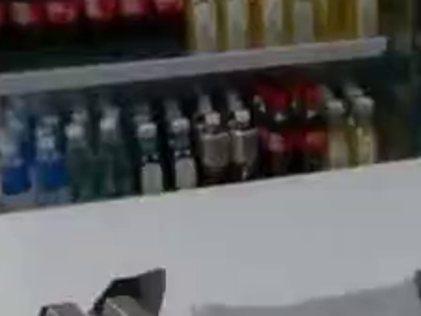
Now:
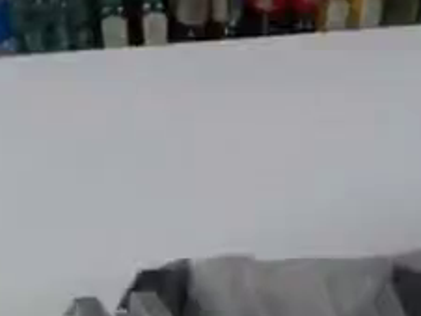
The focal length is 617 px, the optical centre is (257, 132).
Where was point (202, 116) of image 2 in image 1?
[205, 233]
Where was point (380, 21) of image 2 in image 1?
[378, 156]
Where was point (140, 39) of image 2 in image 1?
[173, 181]
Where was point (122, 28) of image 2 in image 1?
[157, 173]
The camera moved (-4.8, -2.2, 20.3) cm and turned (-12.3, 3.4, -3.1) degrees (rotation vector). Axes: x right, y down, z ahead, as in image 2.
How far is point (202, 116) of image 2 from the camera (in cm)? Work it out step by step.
Same point in image 1: (205, 233)
Lens distortion: small
Without the rotation = (205, 233) rotated by (12.3, -3.4, 3.1) degrees = (167, 96)
Shift in x = 167 − 202 = -35 px
Pixels from centre = 167 − 257 = -90 px
Depth = (focal length × move right − pixels from centre × move ahead) / shift = (617 × (-4.8) − (-90) × 20.3) / (-35) = (-2961.6 − (-1827)) / (-35) = -1134.6 / (-35) = 32.4 cm
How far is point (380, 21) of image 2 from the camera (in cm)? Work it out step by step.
Same point in image 1: (378, 156)
Lens distortion: small
Without the rotation = (378, 156) rotated by (12.3, -3.4, 3.1) degrees = (344, 28)
Shift in x = 344 − 380 = -36 px
Pixels from centre = 344 − 257 = 87 px
Depth = (focal length × move right − pixels from centre × move ahead) / shift = (617 × (-4.8) − 87 × 20.3) / (-36) = (-2961.6 − 1766.1) / (-36) = -4727.7 / (-36) = 131.3 cm
